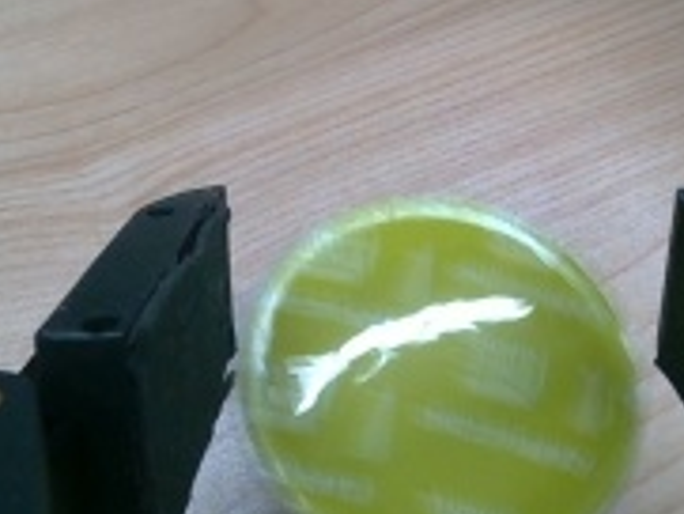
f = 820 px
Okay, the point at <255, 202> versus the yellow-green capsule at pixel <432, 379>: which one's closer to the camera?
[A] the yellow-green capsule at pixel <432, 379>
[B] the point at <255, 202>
[A] the yellow-green capsule at pixel <432, 379>
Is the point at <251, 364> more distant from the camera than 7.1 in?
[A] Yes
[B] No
[B] No
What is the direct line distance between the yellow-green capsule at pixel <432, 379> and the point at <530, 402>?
0.4 in
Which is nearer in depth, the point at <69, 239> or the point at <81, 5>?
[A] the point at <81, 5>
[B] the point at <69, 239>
[B] the point at <69, 239>
